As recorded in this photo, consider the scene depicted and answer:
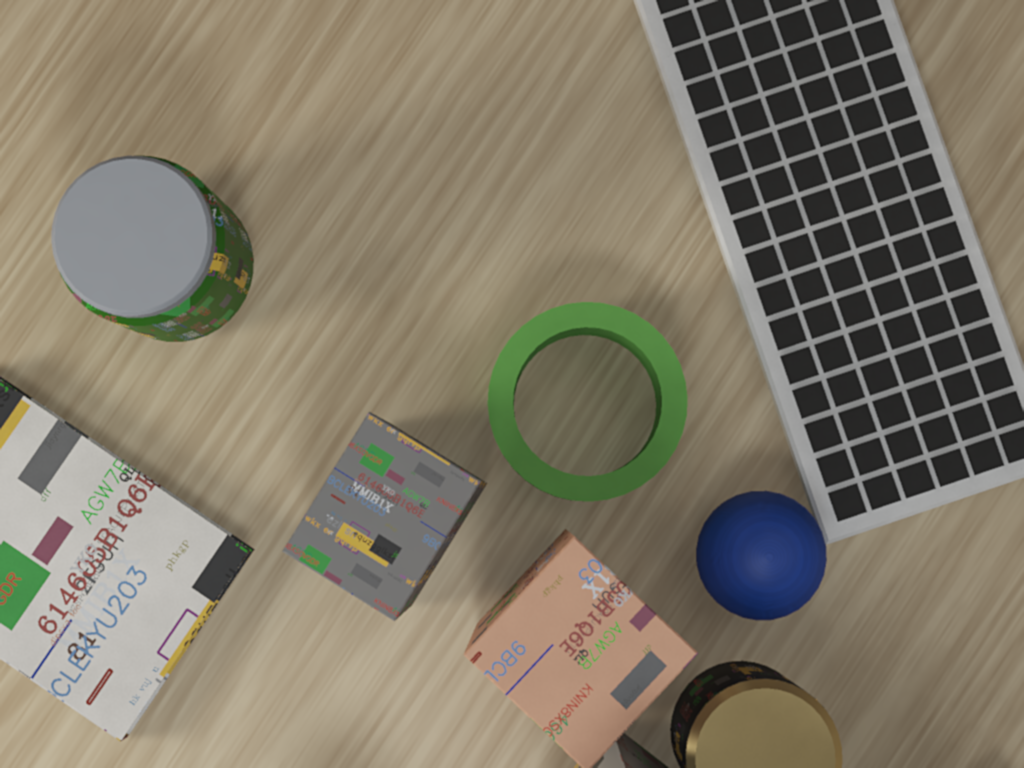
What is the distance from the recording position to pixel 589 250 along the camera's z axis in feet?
3.338

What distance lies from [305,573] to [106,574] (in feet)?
0.341

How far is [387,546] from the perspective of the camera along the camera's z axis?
0.877 metres

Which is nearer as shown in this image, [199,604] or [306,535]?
[306,535]

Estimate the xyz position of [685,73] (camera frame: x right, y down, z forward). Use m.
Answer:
(0.092, -0.165, 1.005)

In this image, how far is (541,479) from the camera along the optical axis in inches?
37.88

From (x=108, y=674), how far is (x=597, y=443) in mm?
284

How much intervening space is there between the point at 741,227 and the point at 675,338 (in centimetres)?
6.9

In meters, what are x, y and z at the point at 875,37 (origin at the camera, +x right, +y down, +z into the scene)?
(0.193, -0.184, 1.006)

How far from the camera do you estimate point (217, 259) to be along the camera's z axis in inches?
36.03

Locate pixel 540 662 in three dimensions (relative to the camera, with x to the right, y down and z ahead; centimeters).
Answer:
(1.2, 11.8, 79.9)

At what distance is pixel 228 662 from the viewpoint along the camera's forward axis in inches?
39.60

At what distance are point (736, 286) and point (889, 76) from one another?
13.8 cm

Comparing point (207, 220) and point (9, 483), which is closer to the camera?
point (207, 220)

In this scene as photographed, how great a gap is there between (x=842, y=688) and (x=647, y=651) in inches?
9.42

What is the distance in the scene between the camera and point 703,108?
100.4 centimetres

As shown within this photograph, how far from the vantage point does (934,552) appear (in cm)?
100.6

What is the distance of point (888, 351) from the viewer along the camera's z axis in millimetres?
998

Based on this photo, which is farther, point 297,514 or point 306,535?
point 297,514

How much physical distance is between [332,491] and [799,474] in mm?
267

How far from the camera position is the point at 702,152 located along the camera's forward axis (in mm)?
1006
